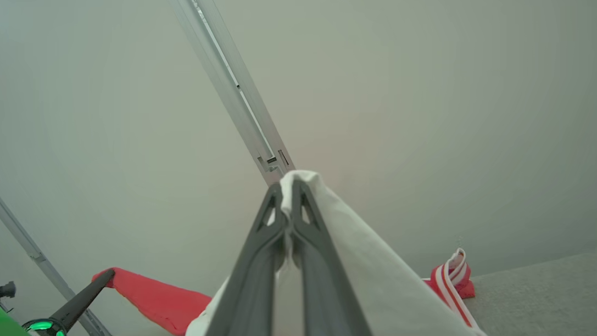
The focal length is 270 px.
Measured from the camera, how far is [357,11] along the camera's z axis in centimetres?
43.4

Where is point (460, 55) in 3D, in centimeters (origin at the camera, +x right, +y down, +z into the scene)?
(24.6, -17.2, 42.5)

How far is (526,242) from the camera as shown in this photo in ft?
1.643

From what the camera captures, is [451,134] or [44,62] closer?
[451,134]

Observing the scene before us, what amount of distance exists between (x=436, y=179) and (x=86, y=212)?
91.7 centimetres

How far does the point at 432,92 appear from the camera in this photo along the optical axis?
452mm

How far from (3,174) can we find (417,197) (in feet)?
3.923

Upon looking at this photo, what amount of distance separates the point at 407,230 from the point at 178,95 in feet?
1.771

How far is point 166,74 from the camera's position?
0.532 meters

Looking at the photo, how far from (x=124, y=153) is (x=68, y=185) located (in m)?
0.266

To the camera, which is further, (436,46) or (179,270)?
(179,270)

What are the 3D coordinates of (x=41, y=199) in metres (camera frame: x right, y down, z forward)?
(-0.808, 0.100, 0.771)

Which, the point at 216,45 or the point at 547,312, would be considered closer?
the point at 547,312

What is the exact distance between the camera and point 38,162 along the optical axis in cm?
71.1

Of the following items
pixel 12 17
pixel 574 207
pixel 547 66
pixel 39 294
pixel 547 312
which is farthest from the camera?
pixel 39 294

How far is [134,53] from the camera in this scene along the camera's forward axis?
0.527m

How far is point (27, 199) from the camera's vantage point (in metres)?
0.786

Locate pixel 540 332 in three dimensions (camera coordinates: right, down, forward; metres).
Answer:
(0.174, 0.119, 0.197)

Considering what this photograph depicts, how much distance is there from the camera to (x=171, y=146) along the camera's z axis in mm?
600

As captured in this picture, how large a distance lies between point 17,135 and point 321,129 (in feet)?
2.839

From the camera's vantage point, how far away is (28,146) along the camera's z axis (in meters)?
0.696

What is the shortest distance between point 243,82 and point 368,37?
0.765 ft

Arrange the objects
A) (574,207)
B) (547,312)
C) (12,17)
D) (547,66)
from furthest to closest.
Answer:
(12,17) > (574,207) > (547,66) > (547,312)
